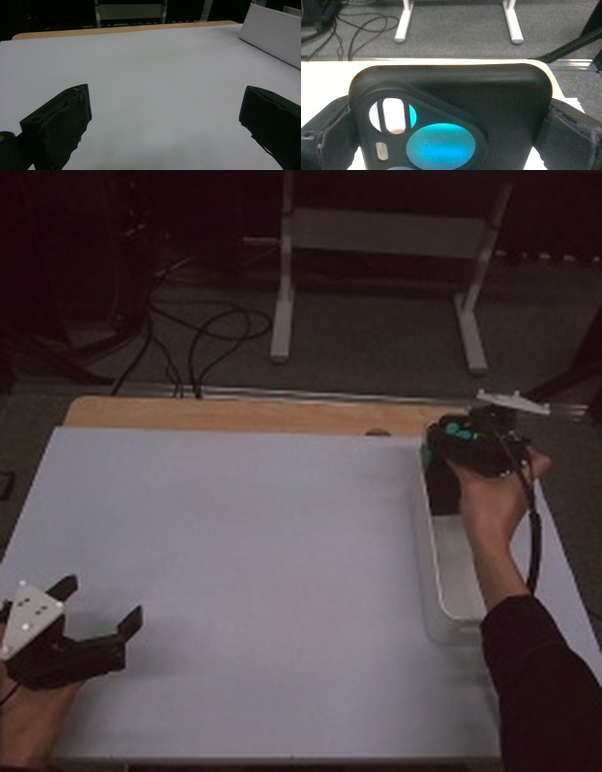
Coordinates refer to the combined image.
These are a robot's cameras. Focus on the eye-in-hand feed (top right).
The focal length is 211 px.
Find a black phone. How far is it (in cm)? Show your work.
Location: (446, 144)
Opposite edges: (358, 138), (536, 137)
Apparent size = √((536 − 358)² + (138 − 137)²) = 178 px
Real size ≈ 7.2 cm
Depth = focal length × real size ÷ apparent size = 211 × 7.2 ÷ 178 = 8.5 cm
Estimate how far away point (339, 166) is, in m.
0.076
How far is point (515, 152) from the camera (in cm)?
8.9
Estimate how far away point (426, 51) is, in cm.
133.4
